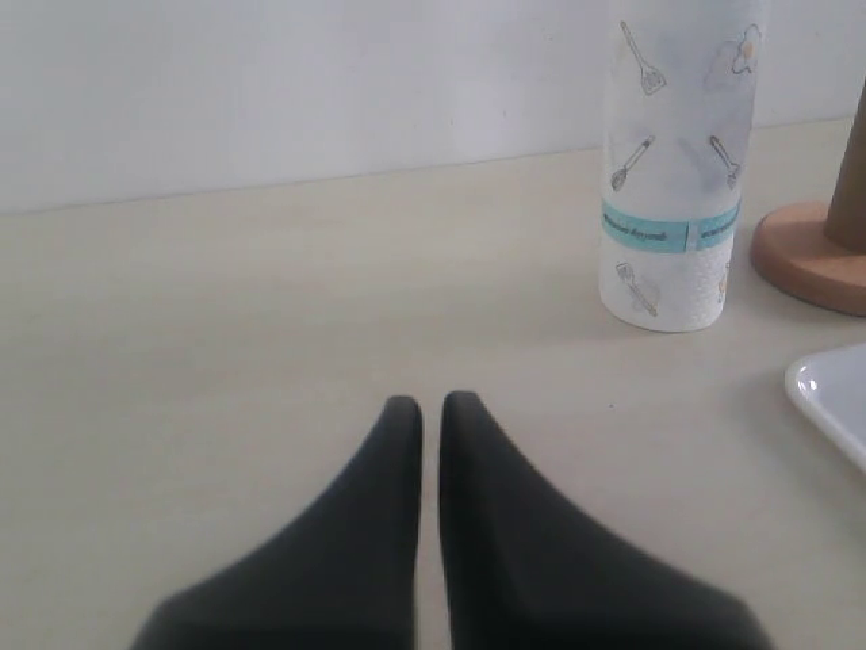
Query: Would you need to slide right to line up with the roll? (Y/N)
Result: Y
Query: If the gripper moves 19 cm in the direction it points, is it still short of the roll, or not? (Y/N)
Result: Y
